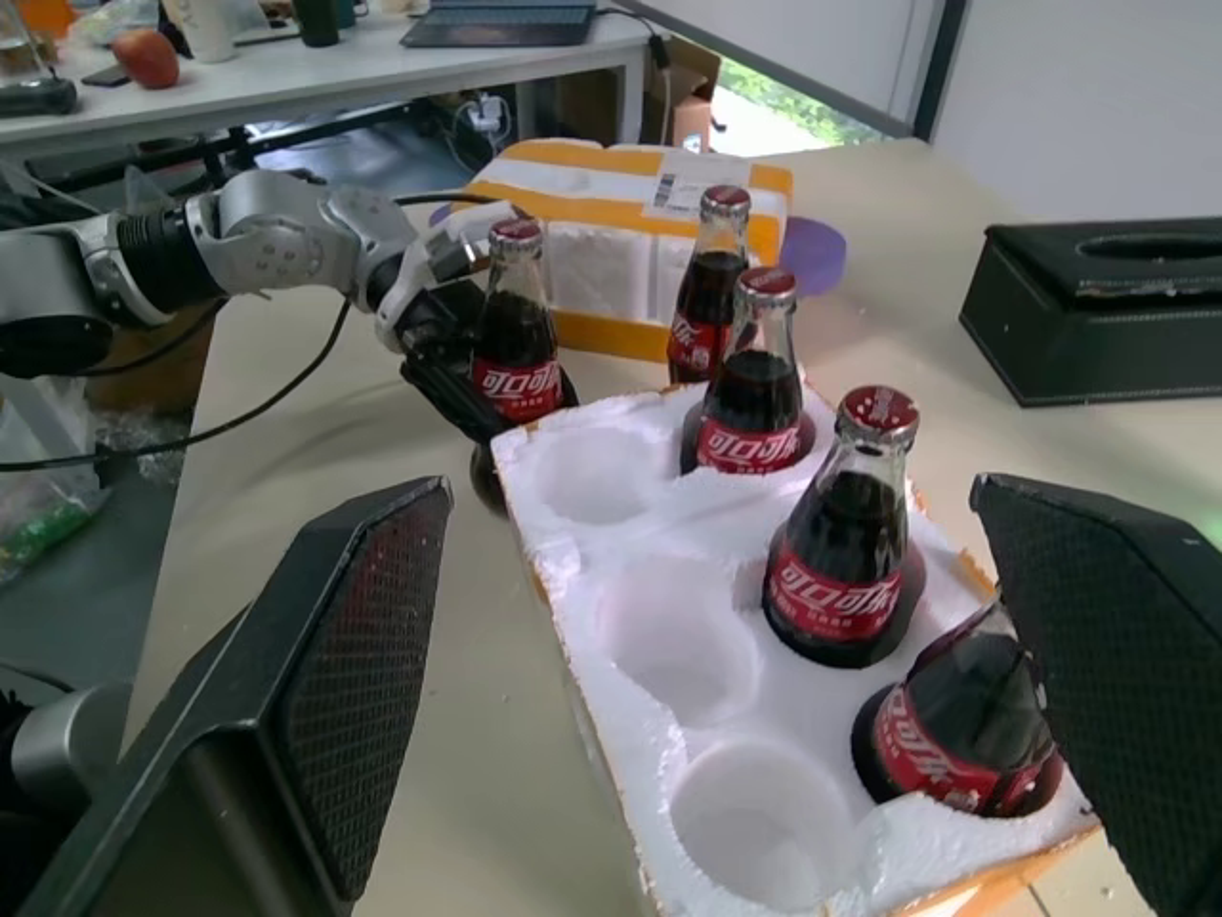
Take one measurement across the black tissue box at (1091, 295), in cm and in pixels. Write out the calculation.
Actual size ≈ 12.8 cm
Edges: (1089, 224), (1095, 400)
Size in pixels = √((1095 - 1089)² + (400 - 224)²) = 176 px
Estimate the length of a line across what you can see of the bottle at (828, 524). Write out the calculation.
Actual size ≈ 4.5 cm
Edges: (786, 522), (906, 529)
Size in pixels = √((906 - 786)² + (529 - 522)²) = 120 px
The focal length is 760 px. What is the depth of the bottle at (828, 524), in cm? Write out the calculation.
Distance from the camera = focal length × actual size / size in pixels = 760 × 4.5 / 120 = 28.5 cm
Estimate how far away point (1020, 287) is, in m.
0.54
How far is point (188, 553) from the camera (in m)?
0.46
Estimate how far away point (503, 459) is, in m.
0.38
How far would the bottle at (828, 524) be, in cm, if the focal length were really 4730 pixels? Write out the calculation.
Distance from the camera = focal length × actual size / size in pixels = 4730 × 4.5 / 120 = 177.4 cm
